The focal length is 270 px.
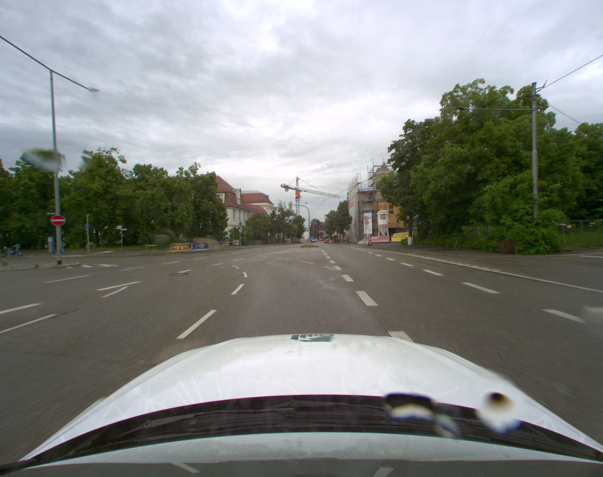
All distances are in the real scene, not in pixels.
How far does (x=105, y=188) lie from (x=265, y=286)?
35639 millimetres

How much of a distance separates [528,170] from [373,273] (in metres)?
16.3

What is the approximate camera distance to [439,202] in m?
22.6

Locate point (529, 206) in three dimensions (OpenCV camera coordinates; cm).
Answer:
(1567, -214, 1768)

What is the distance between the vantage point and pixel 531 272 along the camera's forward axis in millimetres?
9724

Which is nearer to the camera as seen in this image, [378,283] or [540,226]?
[378,283]

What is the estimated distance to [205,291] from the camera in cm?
737

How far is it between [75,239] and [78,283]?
3218 centimetres

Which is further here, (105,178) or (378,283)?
(105,178)

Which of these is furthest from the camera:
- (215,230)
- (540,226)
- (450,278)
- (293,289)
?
(215,230)

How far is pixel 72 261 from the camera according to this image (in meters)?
17.1

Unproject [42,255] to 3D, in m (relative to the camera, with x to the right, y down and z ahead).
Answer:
(-26.82, 1.75, 28.41)

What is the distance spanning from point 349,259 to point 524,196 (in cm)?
1257

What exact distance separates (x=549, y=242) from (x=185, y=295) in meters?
20.5

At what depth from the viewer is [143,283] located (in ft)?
30.3

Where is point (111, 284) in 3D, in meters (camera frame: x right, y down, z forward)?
(-6.38, 1.52, 9.15)

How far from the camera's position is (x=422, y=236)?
106 feet

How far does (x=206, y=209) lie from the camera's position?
4171 centimetres

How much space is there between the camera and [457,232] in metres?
25.5

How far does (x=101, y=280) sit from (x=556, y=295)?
14225mm

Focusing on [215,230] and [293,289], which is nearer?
[293,289]

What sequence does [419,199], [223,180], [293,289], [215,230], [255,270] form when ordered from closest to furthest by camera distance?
[293,289] → [255,270] → [419,199] → [215,230] → [223,180]

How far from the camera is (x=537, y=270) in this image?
33.2 feet
